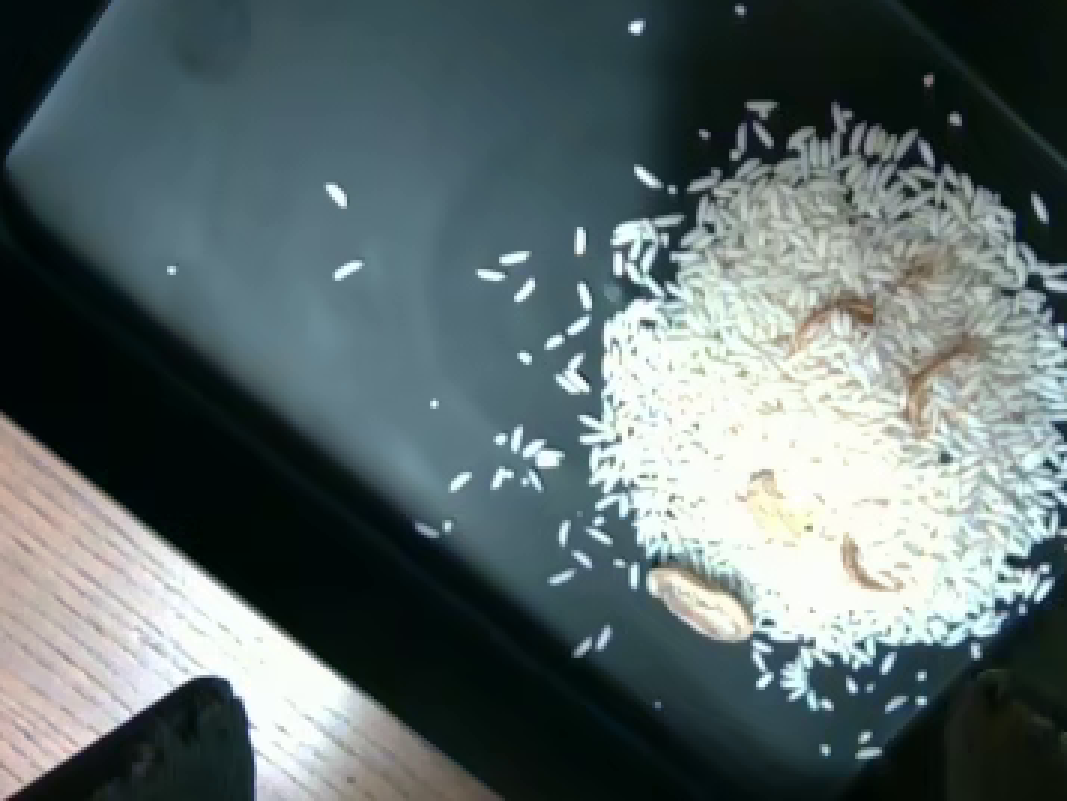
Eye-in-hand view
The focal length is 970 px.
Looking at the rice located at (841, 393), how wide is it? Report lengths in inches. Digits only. 4.8
